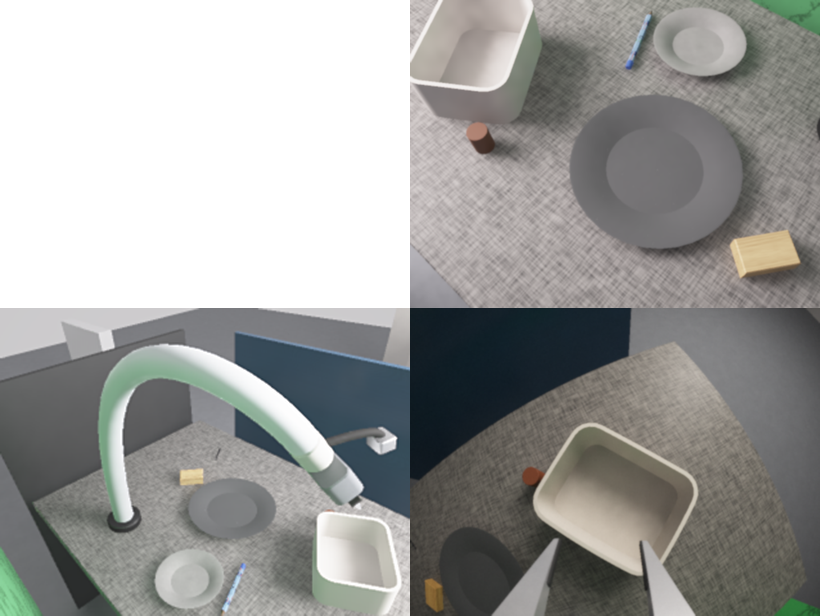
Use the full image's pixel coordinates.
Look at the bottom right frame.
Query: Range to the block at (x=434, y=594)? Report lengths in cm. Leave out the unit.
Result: 25.5
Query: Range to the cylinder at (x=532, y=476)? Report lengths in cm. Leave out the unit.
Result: 30.3
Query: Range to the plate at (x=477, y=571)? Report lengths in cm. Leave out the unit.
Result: 29.6
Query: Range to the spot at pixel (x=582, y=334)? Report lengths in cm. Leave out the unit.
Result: 52.8
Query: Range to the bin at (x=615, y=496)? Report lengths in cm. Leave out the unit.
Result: 33.1
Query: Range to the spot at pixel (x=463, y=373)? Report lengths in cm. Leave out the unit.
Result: 40.9
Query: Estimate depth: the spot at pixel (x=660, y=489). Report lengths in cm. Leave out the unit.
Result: 33.2
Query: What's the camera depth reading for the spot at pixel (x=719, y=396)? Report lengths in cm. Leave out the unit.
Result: 37.8
